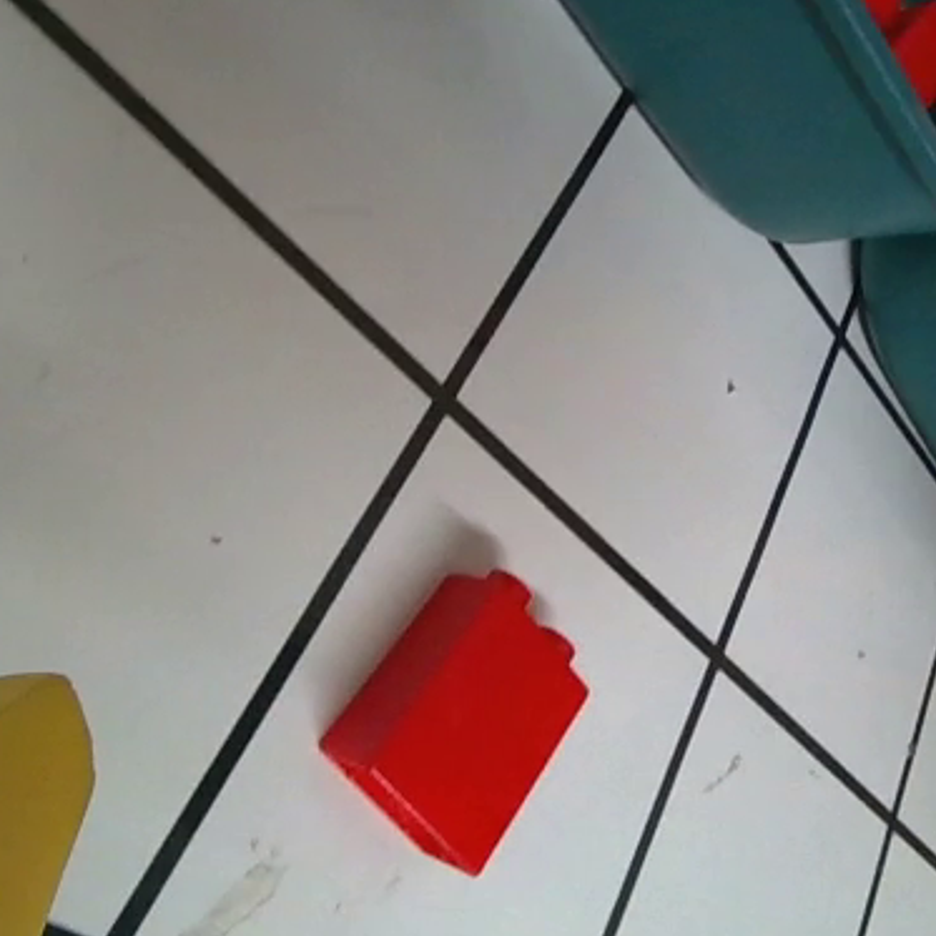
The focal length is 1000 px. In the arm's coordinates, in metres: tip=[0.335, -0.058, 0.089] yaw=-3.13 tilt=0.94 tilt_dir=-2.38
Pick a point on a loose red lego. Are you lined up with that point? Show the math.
Loose red lego: at (455, 721)
Going straight down, the gripper lands at: (194, 634)
Gap right in the image ≈ 0.038 m
Gap up in the image ≈ -0.015 m
Image right, in the arm's axes = (cos(yaw), sin(yaw)) = (cos(-3.13), sin(-3.13)) = (-1.000, -0.012)
Image up, in the arm's axes = (-sin(yaw), cos(yaw)) = (0.012, -1.000)
Move = gap right × image right + gap up × image up = 0.038 × (-1.000, -0.012) + (-0.015) × (0.012, -1.000) = (-0.038, 0.015) m
New position = tip + move = (0.335, -0.058) + (-0.038, 0.015) = (0.297, -0.043) m
Distance to move = √((-0.038)² + 0.015²) = 0.041 m
Lined up (within 0.02 m)? 0.041 ≥ 0.02, so no
